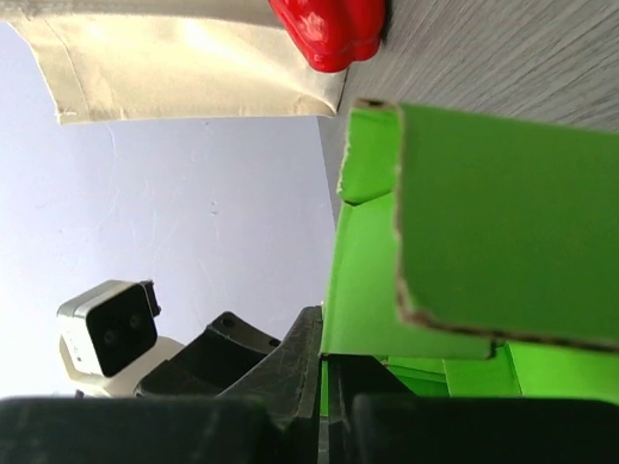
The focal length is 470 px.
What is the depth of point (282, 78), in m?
0.409
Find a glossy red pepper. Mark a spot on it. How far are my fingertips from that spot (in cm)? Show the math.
Where the fingertips would meet: pixel (324, 323), depth ~ 14.9 cm
Glossy red pepper: pixel (333, 19), depth ~ 25.5 cm
Ahead = object depth - fingertip depth = 25.5 - 14.9 = 10.6 cm
Right of the fingertips ~ 0.3 cm
Down from the fingertips ~ -15.3 cm
Total distance = sqrt(ahead**2 + right**2 + down**2) = sqrt(10.6**2 + 0.3**2 + (-15.3)**2) = 18.6 cm
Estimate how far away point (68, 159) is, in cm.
65.4
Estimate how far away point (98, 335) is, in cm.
23.5
